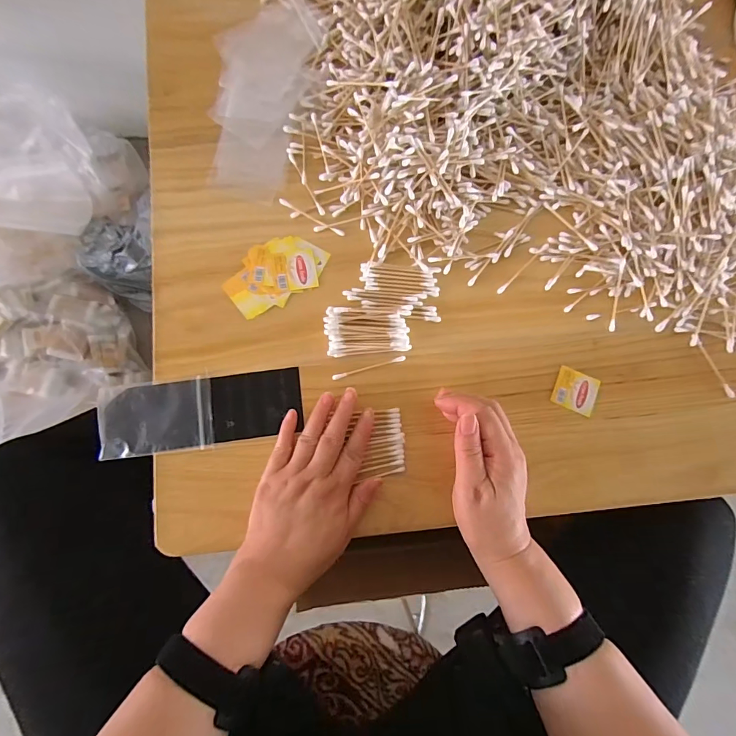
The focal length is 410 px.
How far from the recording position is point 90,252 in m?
0.813

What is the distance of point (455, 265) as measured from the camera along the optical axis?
420 mm

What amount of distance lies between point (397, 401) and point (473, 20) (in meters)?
0.368

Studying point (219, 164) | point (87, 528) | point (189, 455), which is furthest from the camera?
point (87, 528)

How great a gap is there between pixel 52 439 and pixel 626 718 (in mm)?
633

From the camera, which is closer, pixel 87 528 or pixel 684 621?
pixel 684 621

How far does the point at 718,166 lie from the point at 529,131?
0.203 metres

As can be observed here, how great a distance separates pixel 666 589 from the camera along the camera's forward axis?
0.419 meters

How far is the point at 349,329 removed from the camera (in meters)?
0.398

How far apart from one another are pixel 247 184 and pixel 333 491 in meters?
0.310

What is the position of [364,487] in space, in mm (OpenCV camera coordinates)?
(-3, 106, 369)

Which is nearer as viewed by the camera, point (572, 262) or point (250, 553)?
point (250, 553)

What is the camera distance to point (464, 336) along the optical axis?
1.359 ft

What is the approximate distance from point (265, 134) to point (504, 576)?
18.11 inches

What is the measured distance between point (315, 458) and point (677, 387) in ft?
1.218

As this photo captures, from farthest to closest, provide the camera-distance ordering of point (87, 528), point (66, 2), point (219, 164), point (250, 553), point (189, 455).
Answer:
point (66, 2) > point (87, 528) > point (219, 164) > point (189, 455) > point (250, 553)

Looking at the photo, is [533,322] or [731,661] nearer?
[533,322]

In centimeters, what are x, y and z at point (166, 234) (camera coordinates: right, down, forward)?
(-19.4, -12.9, 39.8)

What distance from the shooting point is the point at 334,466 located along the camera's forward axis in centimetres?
36.1

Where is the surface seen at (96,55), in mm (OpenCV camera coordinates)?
(-524, -603, 800)

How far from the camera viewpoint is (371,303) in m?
0.406

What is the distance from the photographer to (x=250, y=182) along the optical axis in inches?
16.35

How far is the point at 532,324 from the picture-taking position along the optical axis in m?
0.421
